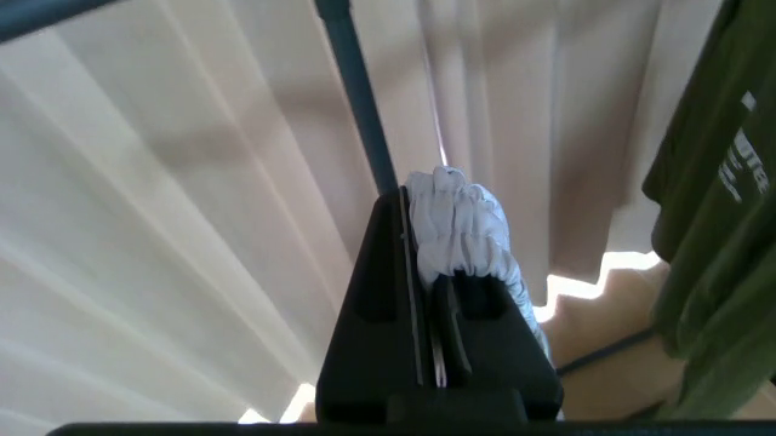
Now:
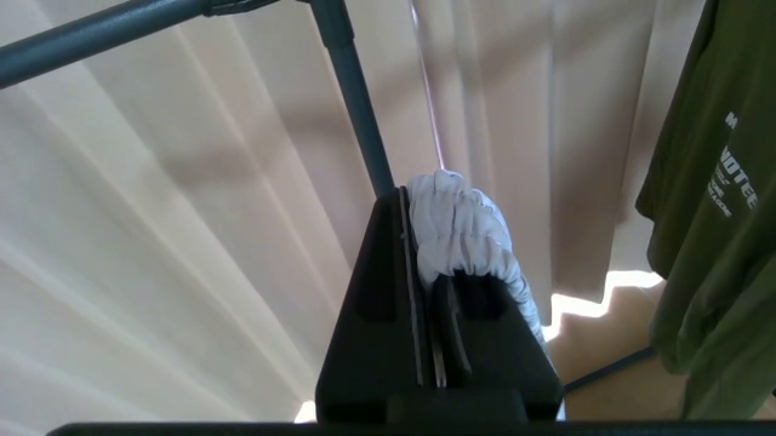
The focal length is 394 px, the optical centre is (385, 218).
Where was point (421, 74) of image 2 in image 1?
[421, 50]
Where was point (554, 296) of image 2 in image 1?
[550, 277]
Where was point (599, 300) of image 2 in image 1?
[594, 282]
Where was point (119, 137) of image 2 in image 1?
[103, 117]
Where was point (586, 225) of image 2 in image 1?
[585, 208]
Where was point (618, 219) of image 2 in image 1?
[618, 204]
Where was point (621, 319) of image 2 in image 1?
[616, 300]
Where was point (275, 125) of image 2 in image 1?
[269, 104]
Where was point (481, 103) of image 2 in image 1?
[483, 82]
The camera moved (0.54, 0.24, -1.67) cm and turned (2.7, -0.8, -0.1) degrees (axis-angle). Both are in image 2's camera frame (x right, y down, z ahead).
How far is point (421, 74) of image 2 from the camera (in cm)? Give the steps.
In image 1: (421, 50)
Lens distortion: small
With the camera's turn undone = (421, 50) rotated by (-2.7, 0.8, 0.1) degrees = (426, 71)
Parallax in x = 426 − 421 = 5 px, too small to triangulate
Depth ≈ 54.9 cm
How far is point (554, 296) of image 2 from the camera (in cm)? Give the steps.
In image 1: (550, 277)
Lens distortion: small
With the camera's turn undone = (550, 277) rotated by (-2.7, 0.8, 0.1) degrees = (558, 297)
Parallax in x = 558 − 554 = 4 px, too small to triangulate
Depth ≈ 111.7 cm
